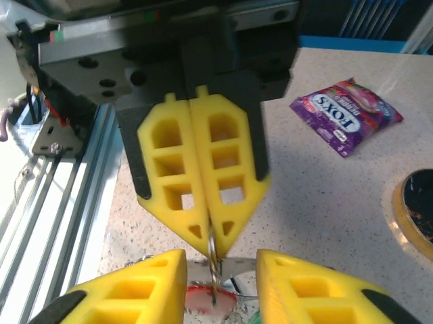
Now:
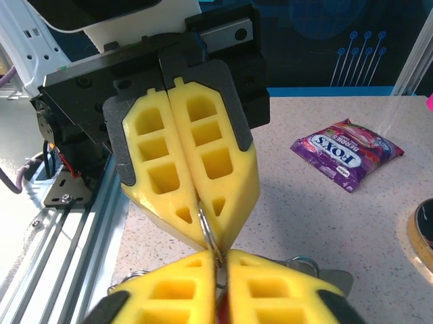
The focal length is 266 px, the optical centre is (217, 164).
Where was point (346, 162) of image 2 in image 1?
[345, 126]
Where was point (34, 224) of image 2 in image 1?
[23, 172]
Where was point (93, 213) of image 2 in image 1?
[85, 164]
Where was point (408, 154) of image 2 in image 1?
[407, 121]
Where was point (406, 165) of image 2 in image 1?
[403, 133]
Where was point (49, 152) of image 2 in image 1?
[33, 95]
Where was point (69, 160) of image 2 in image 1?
[56, 107]
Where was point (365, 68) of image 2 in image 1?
[380, 19]
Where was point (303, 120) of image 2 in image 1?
[306, 75]
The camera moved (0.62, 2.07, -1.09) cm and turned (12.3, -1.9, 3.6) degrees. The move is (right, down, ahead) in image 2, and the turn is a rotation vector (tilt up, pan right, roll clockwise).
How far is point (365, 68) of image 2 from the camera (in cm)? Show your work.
In image 1: (380, 19)
Lens distortion: small
Without the rotation = (380, 19) rotated by (-12.3, 1.9, -3.6) degrees = (370, 75)
Disparity in y = 75 - 68 = 7 px, too small to triangulate
Estimated depth ~ 71.0 cm
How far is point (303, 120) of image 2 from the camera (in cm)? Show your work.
In image 1: (306, 75)
Lens distortion: small
Without the rotation = (306, 75) rotated by (-12.3, 1.9, -3.6) degrees = (308, 129)
Disparity in y = 129 - 120 = 9 px, too small to triangulate
Estimated depth ~ 58.7 cm
